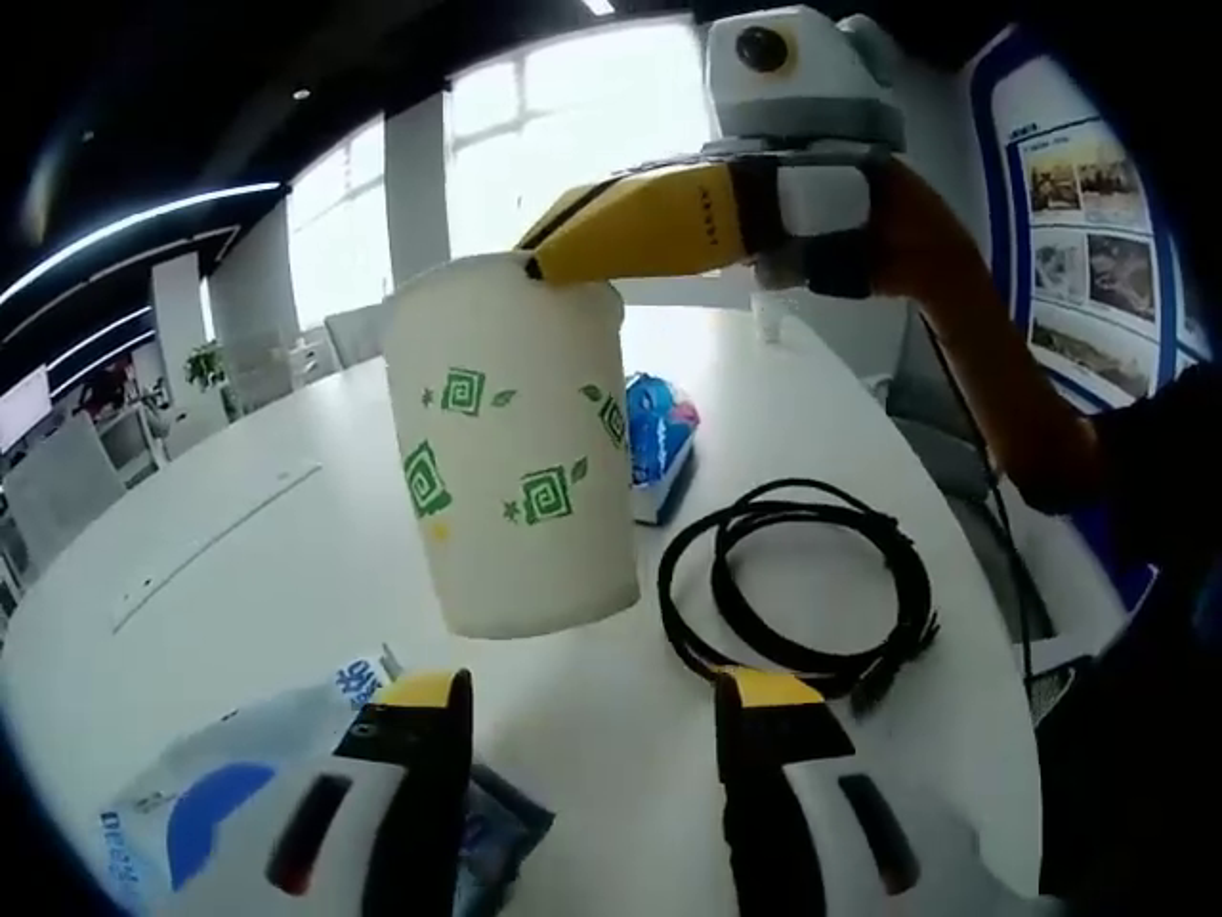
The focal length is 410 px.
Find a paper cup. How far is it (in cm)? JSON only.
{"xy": [503, 362], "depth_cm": 7.6}
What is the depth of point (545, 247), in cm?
7.2
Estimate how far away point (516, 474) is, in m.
0.078
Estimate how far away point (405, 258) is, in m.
2.459
